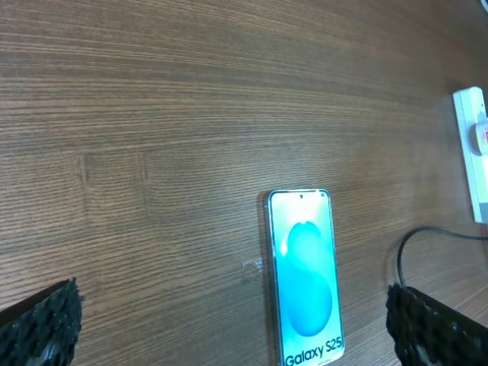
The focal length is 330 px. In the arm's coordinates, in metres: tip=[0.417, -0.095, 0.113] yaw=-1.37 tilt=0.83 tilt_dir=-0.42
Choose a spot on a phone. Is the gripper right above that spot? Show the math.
Phone: at (308, 331)
Going straight down, the gripper lands at: (125, 270)
Error right in the image ≈ 0.146 m
Error up in the image ≈ -0.052 m
Image right, in the arm's axes = (cos(yaw), sin(yaw)) = (cos(-1.37), sin(-1.37)) = (0.199, -0.980)
Image up, in the arm's axes = (-sin(yaw), cos(yaw)) = (0.980, 0.199)
Move = error right · image right + error up · image up = 0.146 · (0.199, -0.980) + (-0.052) · (0.980, 0.199) = (-0.022, -0.153) m
New position = tip + move = (0.417, -0.095) + (-0.022, -0.153) = (0.395, -0.248) m
Length of the move = √((-0.022)² + (-0.153)²) = 0.155 m
Lined up (within 0.02 m)? 0.155 ≥ 0.02, so no
